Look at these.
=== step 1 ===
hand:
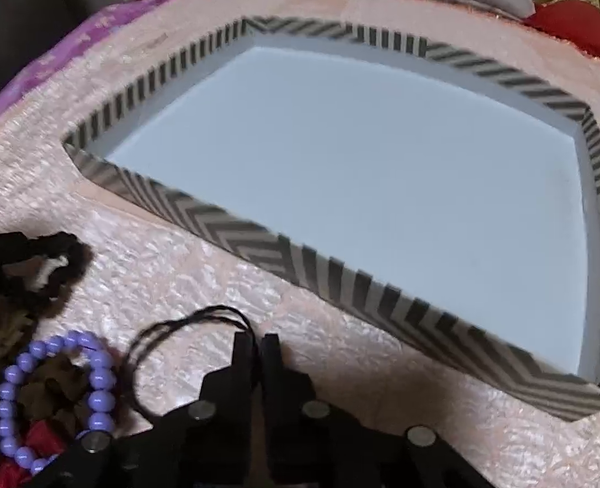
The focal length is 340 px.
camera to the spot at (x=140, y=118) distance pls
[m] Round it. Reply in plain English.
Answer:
It's roughly 0.23 m from the lens.
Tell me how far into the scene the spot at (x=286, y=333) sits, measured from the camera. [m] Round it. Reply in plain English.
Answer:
That's 0.14 m.
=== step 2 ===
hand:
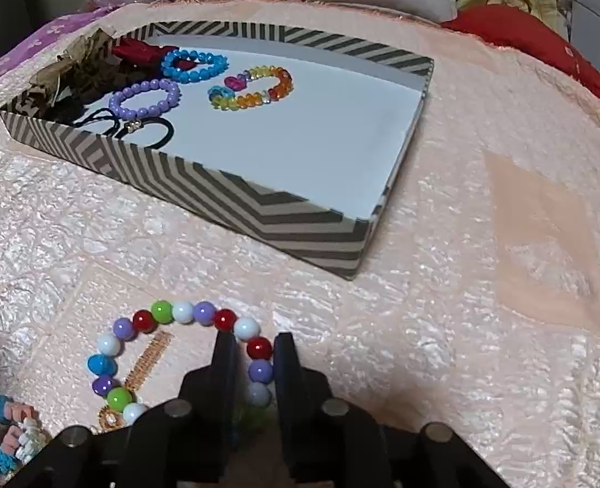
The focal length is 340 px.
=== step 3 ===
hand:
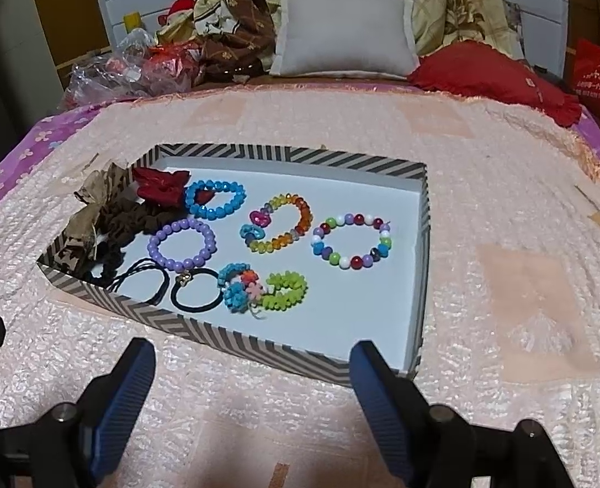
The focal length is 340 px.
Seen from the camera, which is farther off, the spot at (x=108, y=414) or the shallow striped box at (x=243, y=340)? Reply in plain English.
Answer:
Looks like the shallow striped box at (x=243, y=340).
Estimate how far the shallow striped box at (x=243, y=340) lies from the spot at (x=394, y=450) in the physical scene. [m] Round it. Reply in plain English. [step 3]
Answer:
It comes to 0.13 m.
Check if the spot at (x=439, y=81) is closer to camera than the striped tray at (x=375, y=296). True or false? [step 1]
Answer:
false
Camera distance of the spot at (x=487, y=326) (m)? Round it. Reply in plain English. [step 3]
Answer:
Somewhere near 0.22 m.
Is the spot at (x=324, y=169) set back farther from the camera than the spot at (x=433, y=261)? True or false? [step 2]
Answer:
true
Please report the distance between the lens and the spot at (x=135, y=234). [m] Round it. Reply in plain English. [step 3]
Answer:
Somewhere near 0.32 m.
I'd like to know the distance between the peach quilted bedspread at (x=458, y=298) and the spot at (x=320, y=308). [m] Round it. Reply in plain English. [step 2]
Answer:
They're about 0.07 m apart.
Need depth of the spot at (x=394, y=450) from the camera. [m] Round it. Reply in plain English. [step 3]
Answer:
It's about 0.08 m away.
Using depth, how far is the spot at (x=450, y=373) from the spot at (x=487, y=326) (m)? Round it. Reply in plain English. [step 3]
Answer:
Estimated: 0.05 m.
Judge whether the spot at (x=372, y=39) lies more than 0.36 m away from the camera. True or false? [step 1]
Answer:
false
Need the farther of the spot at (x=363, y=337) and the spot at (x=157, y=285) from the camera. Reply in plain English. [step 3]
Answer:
The spot at (x=157, y=285) is further.
